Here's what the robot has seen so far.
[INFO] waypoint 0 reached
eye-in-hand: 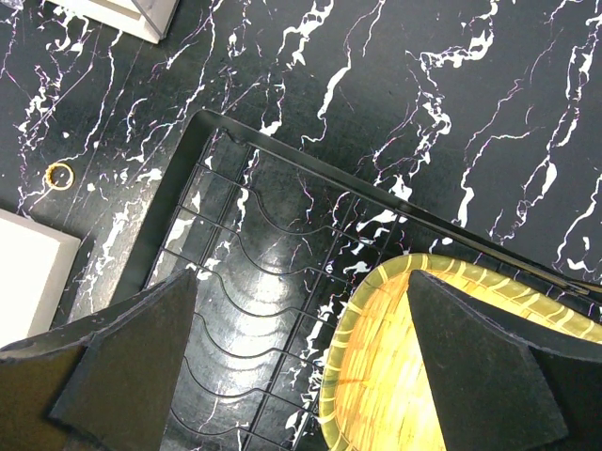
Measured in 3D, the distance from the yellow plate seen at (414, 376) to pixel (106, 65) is 357 millimeters.
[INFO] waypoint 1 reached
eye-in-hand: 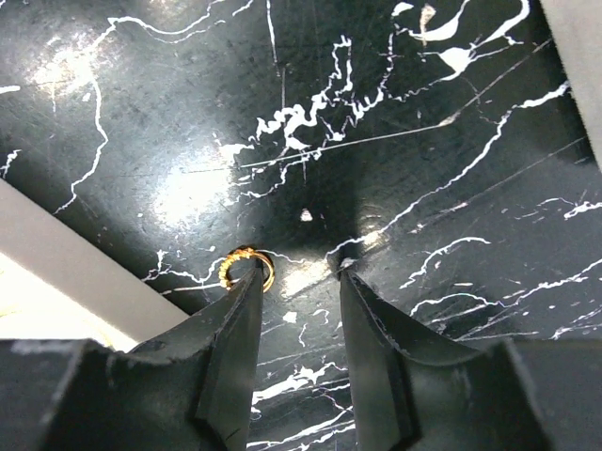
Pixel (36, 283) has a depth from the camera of 120 millimeters.
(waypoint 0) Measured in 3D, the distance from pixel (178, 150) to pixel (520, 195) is 276 millimeters.
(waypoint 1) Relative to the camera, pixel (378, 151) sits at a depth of 132 millimeters.
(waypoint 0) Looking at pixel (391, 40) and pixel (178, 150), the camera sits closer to pixel (178, 150).
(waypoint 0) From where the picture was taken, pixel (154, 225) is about 279 millimeters away.
